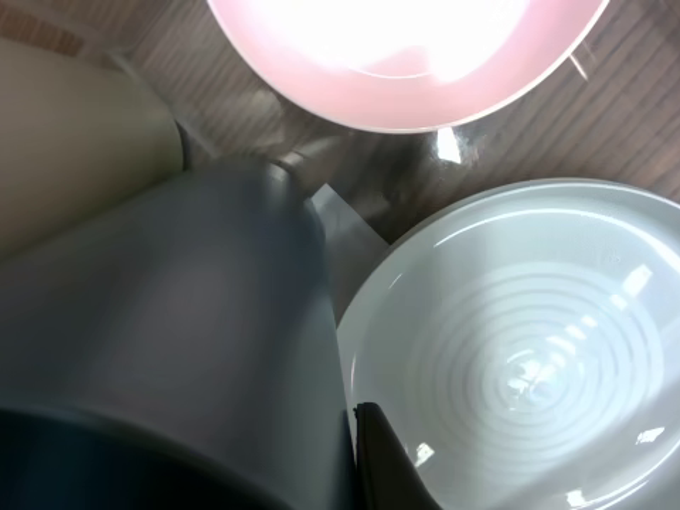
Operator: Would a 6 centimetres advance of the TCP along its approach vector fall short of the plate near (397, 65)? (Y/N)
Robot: Y
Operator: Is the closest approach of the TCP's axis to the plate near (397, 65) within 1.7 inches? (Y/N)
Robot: N
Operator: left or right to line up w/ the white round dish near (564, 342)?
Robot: right
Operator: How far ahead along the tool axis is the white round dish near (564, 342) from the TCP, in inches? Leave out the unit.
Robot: 4
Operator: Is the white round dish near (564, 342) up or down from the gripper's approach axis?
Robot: down
